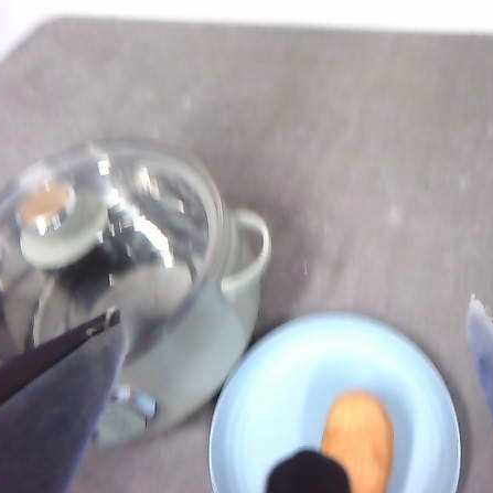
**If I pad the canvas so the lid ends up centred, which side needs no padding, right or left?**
right

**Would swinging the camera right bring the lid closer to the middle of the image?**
no

